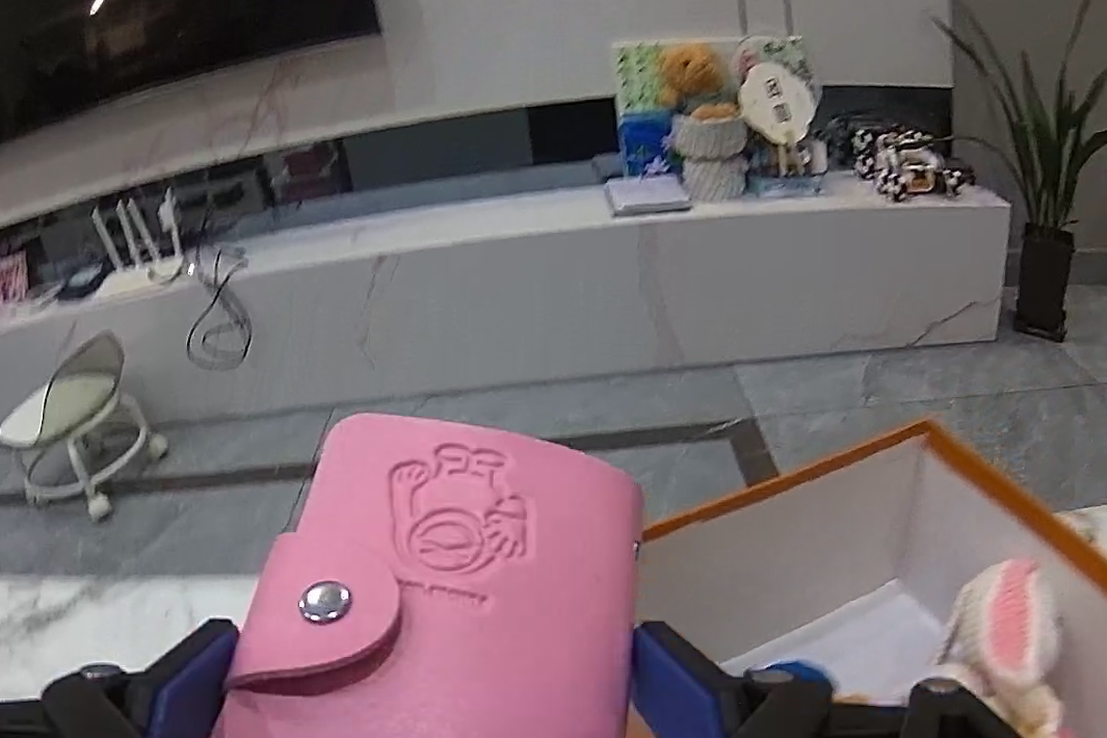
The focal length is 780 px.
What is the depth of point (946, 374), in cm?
128.3
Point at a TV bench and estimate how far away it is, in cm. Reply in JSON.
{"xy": [453, 291], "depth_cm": 144.0}
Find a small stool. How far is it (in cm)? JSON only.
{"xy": [76, 427], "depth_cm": 136.5}
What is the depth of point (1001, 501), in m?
0.30
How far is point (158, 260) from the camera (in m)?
1.62
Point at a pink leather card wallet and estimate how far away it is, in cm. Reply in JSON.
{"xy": [442, 633], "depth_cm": 12.3}
